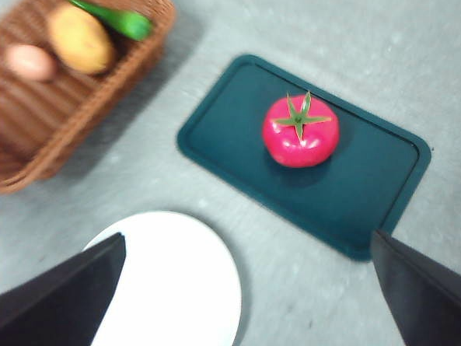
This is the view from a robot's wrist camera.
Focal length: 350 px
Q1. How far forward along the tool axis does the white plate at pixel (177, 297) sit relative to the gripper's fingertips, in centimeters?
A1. Approx. 18.5 cm

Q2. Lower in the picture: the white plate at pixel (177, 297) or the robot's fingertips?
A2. The white plate at pixel (177, 297)

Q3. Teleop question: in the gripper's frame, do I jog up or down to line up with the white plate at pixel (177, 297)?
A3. Down

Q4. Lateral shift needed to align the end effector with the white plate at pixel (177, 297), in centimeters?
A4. 7.4 cm to the left

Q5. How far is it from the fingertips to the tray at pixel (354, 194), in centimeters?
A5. Approx. 28.9 cm

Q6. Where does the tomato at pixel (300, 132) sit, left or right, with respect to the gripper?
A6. Right

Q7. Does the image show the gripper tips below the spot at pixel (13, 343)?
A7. No

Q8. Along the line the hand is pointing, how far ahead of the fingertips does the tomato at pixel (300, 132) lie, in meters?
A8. Approx. 0.226 m

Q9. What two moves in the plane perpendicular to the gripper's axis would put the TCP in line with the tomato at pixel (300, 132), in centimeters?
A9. 5.0 cm to the right, 2.9 cm down

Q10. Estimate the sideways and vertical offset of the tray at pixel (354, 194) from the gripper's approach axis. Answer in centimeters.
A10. 11.6 cm to the right, 10.6 cm down

